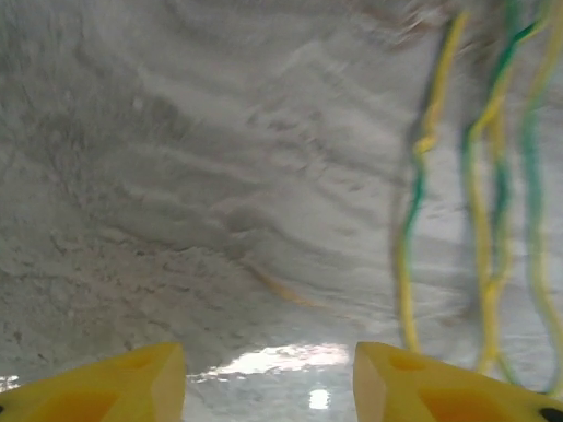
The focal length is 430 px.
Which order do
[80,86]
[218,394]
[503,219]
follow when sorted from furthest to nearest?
[503,219] → [218,394] → [80,86]

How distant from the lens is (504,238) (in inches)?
5.54

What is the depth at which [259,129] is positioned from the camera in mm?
107

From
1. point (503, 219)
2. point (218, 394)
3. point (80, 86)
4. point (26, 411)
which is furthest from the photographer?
point (503, 219)

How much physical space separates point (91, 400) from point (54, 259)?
36mm

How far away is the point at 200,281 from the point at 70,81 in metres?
0.055

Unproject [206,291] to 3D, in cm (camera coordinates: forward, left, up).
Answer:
(10.7, 1.9, -2.0)

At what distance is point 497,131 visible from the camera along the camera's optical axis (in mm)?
134

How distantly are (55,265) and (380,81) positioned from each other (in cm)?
9.4

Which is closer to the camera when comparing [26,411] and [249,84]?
[26,411]

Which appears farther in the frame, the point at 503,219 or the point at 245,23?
the point at 503,219

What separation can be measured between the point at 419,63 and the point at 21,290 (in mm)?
116

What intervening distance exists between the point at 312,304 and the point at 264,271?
0.017 m

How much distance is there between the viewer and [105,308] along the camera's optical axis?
0.324 feet

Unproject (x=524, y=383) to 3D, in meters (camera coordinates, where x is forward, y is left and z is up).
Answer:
(0.153, -0.084, -0.060)

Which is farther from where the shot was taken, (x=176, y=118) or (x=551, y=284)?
(x=551, y=284)

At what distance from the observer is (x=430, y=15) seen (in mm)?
120

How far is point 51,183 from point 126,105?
24 mm

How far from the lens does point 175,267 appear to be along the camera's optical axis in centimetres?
10.4

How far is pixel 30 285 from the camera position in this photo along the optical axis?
9.2 centimetres

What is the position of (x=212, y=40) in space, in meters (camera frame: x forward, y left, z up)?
(0.100, 0.016, 0.040)

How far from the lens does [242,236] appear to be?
0.109 metres

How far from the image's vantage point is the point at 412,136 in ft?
0.404
